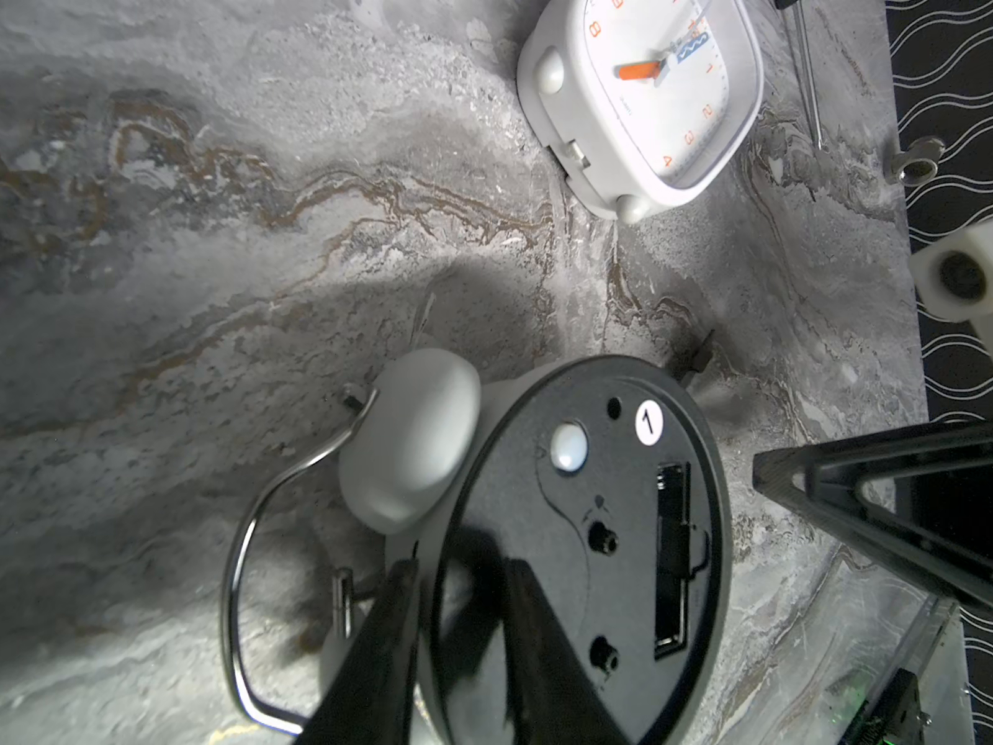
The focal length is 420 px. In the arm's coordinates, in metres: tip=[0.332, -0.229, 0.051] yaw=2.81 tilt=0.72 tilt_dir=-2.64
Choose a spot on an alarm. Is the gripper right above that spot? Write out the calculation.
Alarm: at (640, 76)
Spot straight below the gripper: (464, 588)
Offset right in the picture ≈ 0.085 m
Offset up in the picture ≈ 0.150 m
Picture right, in the arm's axes = (cos(yaw), sin(yaw)) = (cos(2.81), sin(2.81)) = (-0.946, 0.326)
Picture up, in the arm's axes = (-sin(yaw), cos(yaw)) = (-0.326, -0.946)
Move = offset right * picture right + offset up * picture up = 0.085 * (-0.946, 0.326) + 0.150 * (-0.326, -0.946) = (-0.129, -0.114) m
Goal = tip + move = (0.332, -0.229) + (-0.129, -0.114) = (0.203, -0.343) m
Distance to move = sqrt((-0.129)^2 + (-0.114)^2) = 0.172 m
Lined up (within 0.02 m)? 0.172 >= 0.02, so no
